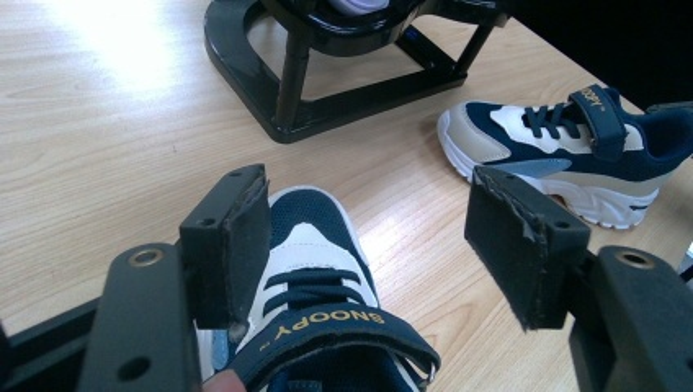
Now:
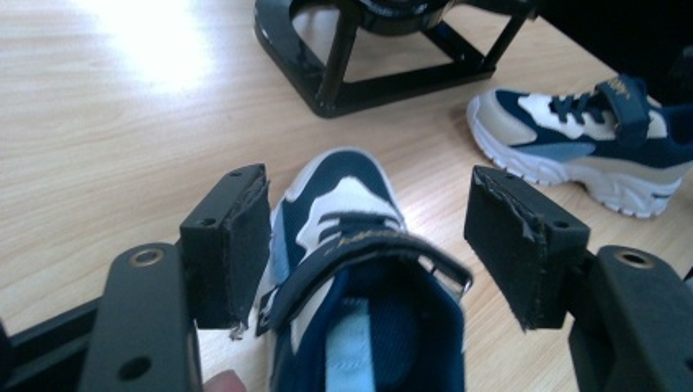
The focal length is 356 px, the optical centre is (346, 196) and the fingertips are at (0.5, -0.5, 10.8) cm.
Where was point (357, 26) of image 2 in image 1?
[308, 47]
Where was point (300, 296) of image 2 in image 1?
out of view
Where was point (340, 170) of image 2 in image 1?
[294, 214]
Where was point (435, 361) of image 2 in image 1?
out of view
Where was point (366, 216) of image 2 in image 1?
[322, 273]
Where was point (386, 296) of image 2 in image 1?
[343, 379]
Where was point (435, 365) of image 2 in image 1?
out of view
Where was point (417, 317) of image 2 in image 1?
out of view
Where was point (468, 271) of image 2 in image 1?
[433, 356]
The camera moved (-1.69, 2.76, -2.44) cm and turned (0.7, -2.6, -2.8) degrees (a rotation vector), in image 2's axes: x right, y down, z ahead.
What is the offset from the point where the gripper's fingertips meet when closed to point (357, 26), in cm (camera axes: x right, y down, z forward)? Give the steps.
Same point in image 1: (308, 47)
Lens distortion: small
With the camera's turn undone = (308, 47) rotated by (-0.7, 2.6, 2.8) degrees = (332, 51)
Disparity in x = 332 - 357 = -25 px
Pixels from centre = 332 - 346 = -14 px
Depth = (focal length * move right - pixels from centre * move ahead) / disparity = (356 * (-1.69) - (-14) * (-2.44)) / (-25) = (-601.64 - 34.16) / (-25) = -635.8 / (-25) = 25.4 cm
Right of the camera = (x - centre x) * depth / focal length = (357 - 346) * 25.4 / 356 = 0.8 cm
Down from the camera = (y - centre y) * depth / focal length = (26 - 196) * 25.4 / 356 = -12.1 cm
From the fingertips = (right, down, depth) - fingertips = (0.8, -12.1, 25.4) - (0.5, -0.5, 10.8) = (0.3, -11.6, 14.6) cm
Would closing now pinch that exact spot? no
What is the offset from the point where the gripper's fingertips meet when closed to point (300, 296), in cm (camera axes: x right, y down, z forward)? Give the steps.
Same point in image 1: out of view, so can't triangulate
Depth ≈ 13.4 cm
Right of the camera = (x - centre x) * depth / focal length = (300 - 346) * 13.4 / 356 = -1.7 cm
Down from the camera = (y - centre y) * depth / focal length = (296 - 196) * 13.4 / 356 = 3.8 cm
From the fingertips = (right, down, depth) - fingertips = (-1.7, 3.8, 13.4) - (0.5, -0.5, 10.8) = (-2.2, 4.3, 2.6) cm
Would closing now pinch that exact spot? no
